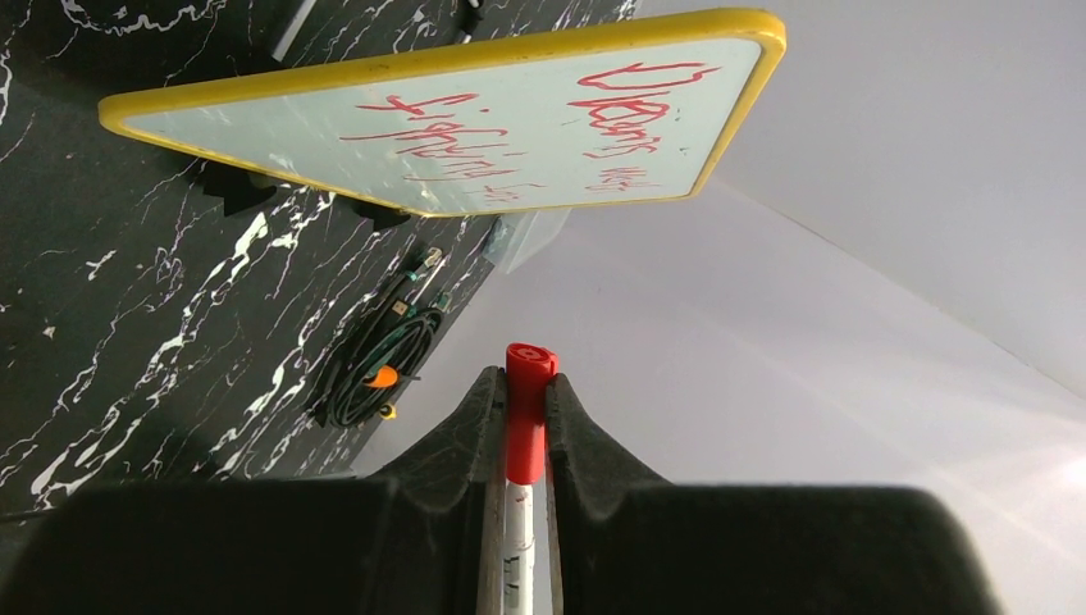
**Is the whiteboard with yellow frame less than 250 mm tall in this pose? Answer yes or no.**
yes

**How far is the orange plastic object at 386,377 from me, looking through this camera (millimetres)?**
619 mm

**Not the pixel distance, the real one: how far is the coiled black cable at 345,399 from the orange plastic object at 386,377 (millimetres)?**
70 mm

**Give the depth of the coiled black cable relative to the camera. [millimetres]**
555 mm

